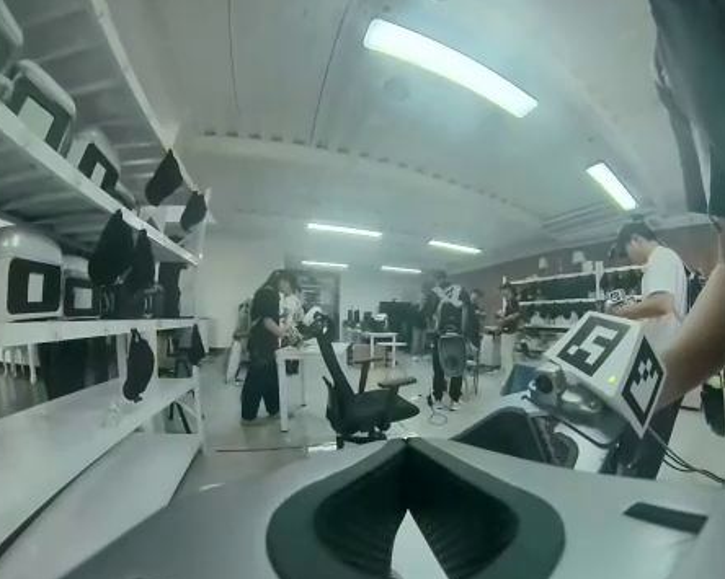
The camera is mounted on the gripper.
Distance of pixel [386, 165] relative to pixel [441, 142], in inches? ~27.0 in
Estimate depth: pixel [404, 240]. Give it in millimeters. 4731 mm, roughly.
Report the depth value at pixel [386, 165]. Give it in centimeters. About 269.4 cm.
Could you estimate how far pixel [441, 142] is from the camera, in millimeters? Its depth is about 2227 mm.
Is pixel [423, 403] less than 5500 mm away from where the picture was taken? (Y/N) Y
